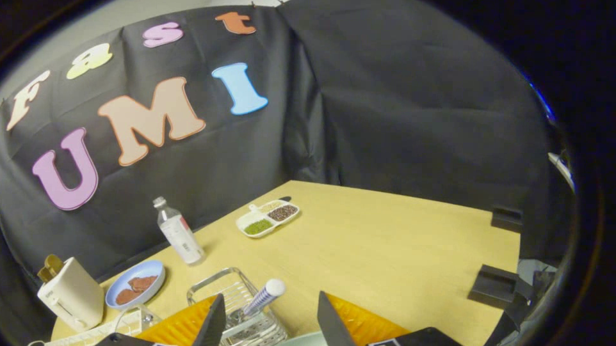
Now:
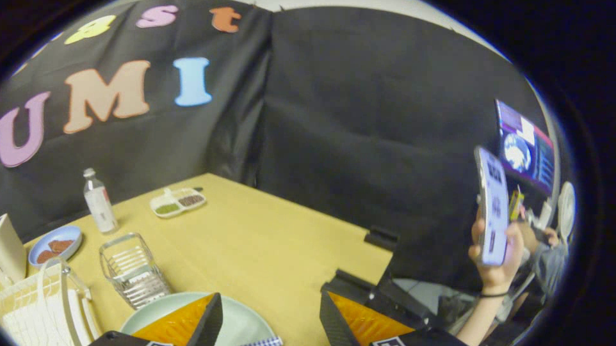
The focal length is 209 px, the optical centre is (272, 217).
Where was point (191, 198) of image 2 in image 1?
[282, 210]
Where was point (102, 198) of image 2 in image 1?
[181, 227]
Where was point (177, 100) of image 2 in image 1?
[233, 110]
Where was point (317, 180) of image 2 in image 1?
[405, 166]
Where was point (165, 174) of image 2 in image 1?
[245, 190]
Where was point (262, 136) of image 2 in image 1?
[333, 131]
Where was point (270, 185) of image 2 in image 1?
[357, 181]
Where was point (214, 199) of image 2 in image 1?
[307, 207]
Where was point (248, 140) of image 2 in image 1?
[320, 137]
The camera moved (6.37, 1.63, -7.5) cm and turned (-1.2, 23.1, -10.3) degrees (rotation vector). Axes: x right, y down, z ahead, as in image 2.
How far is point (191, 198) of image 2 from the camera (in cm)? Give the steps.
In image 1: (282, 210)
Lens distortion: small
Corrected for the turn = (282, 210) rotated by (1.2, -23.1, 10.3) degrees = (197, 199)
Parallax in x = 197 - 191 = 6 px, too small to triangulate
Depth by eye ≈ 63.2 cm
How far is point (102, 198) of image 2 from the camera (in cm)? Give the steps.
In image 1: (181, 227)
Lens distortion: too large to triangulate
Depth by eye ≈ 41.4 cm
